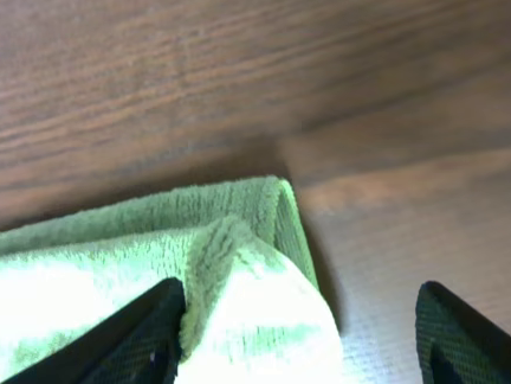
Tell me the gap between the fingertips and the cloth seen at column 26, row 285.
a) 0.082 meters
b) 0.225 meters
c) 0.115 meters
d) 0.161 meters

d

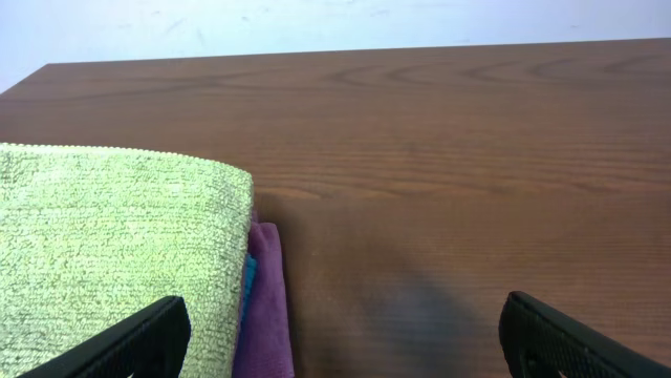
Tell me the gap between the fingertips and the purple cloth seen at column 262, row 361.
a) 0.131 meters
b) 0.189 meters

a

